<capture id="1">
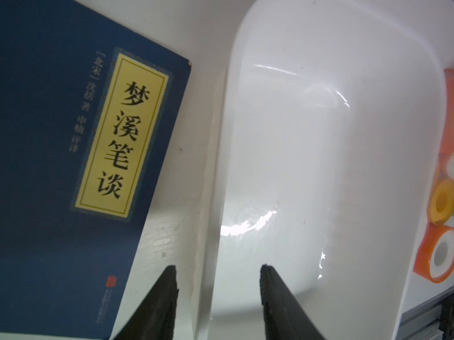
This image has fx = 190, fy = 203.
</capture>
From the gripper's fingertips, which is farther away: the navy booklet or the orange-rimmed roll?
the orange-rimmed roll

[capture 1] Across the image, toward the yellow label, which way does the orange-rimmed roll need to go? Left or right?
left

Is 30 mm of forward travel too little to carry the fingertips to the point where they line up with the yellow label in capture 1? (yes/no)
yes

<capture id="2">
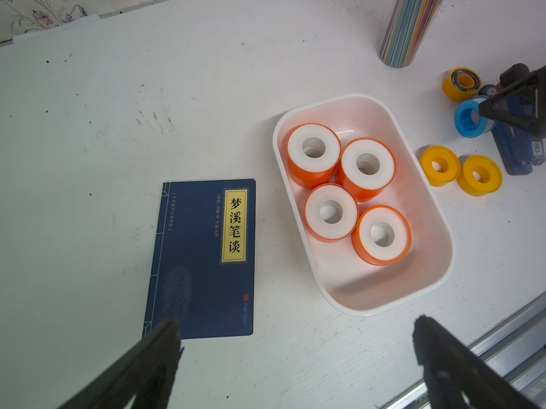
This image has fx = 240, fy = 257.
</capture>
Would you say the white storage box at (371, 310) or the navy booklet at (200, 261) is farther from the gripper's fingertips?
the navy booklet

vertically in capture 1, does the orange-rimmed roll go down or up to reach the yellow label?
up

